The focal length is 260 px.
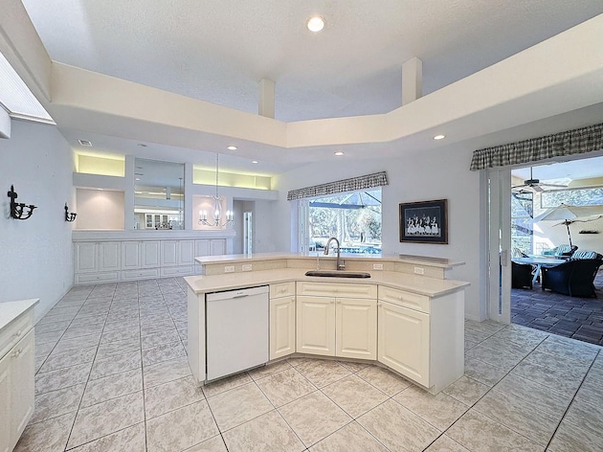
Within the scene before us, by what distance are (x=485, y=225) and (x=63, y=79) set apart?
4904mm

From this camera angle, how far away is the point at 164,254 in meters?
6.87

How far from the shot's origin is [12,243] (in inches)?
117

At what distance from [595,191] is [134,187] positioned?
13.1 metres

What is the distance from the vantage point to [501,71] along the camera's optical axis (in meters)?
1.93

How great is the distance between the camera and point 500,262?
369cm

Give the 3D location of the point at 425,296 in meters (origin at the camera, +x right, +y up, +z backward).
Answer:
(1.00, -0.57, -2.11)

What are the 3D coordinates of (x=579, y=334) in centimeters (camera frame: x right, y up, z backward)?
(351, -137, -329)

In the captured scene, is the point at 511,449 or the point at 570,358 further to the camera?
the point at 570,358

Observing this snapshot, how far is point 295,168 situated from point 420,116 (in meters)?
5.26

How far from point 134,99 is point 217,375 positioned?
2.49 meters

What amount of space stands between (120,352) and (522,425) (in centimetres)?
364

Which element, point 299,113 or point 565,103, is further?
point 299,113

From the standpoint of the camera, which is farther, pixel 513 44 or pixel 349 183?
pixel 349 183

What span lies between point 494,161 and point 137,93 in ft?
13.6

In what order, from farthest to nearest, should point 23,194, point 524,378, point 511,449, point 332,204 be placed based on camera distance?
point 332,204 → point 23,194 → point 524,378 → point 511,449

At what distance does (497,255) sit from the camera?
368cm

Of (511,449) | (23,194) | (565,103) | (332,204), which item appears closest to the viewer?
(511,449)

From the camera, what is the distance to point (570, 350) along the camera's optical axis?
9.35 ft

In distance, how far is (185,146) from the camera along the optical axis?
305cm

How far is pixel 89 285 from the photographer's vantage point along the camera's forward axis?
5861mm

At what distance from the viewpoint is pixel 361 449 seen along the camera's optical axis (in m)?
1.61

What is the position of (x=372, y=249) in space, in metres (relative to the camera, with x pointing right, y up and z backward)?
(2.08, -0.68, -7.58)
